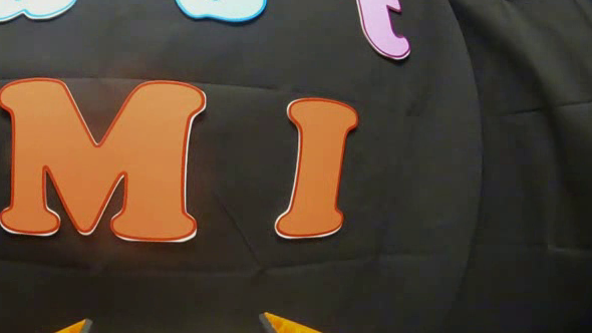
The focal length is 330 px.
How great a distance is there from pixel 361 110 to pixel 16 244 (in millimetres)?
726

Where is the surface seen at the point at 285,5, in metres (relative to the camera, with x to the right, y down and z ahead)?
(0.010, -0.362, 0.586)

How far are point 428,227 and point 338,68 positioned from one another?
1.543 feet

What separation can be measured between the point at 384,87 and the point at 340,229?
0.350m

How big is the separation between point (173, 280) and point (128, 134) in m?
0.311

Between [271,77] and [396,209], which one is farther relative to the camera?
[396,209]

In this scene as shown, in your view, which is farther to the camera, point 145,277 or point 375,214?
point 375,214

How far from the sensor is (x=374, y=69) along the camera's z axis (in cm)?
67.4

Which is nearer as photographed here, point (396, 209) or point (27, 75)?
point (27, 75)

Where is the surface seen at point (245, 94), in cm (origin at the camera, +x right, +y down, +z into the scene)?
(-8.2, -14.1, 54.7)

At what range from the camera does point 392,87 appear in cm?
69.7

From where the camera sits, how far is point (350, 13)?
25.86 inches

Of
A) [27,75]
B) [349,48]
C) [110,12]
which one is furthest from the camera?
[349,48]

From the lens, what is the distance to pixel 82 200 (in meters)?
0.434

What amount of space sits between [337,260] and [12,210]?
2.110ft

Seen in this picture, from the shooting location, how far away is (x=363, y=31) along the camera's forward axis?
66.7cm

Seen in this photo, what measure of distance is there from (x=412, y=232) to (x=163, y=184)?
23.03 inches

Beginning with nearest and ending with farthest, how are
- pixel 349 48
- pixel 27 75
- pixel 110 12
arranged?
1. pixel 27 75
2. pixel 110 12
3. pixel 349 48

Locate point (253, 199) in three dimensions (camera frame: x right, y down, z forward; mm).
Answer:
(-74, 65, 566)

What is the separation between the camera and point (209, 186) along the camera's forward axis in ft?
1.736

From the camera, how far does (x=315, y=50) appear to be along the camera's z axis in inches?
23.98

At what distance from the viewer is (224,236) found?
1.813 ft

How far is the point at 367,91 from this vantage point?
663 millimetres
